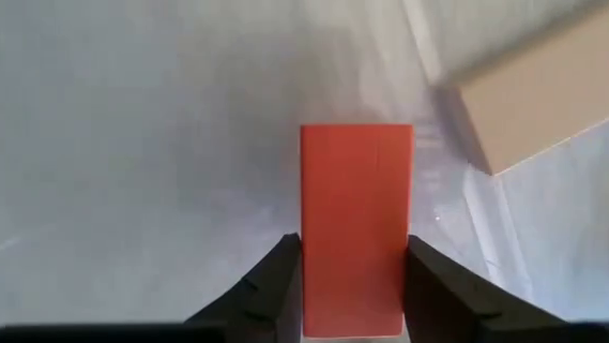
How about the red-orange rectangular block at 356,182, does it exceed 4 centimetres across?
no
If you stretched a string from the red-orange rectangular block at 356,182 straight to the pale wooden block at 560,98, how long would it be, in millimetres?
Approximately 81 millimetres.
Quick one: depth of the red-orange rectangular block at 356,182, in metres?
Roughly 0.086 metres from the viewpoint.
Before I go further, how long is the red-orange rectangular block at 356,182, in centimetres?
Looks like 5.6 centimetres.
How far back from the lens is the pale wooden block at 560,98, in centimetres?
Somewhere near 11.4 centimetres.
